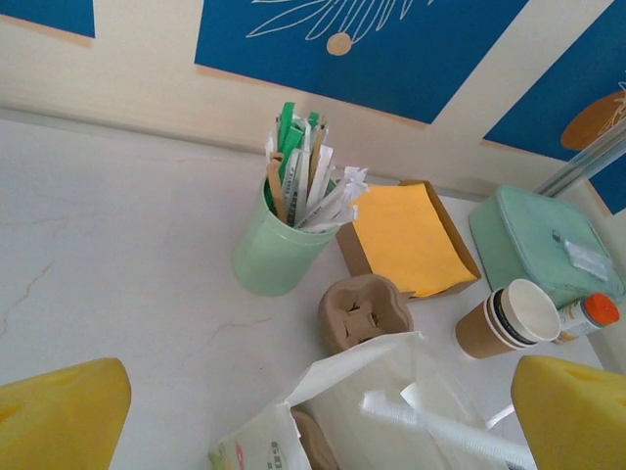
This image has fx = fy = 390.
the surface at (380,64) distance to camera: 583 mm.
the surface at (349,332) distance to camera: 498 mm.
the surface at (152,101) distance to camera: 580 mm.
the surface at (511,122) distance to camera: 721 mm.
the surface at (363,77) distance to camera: 600 mm.
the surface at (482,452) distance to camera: 239 mm.
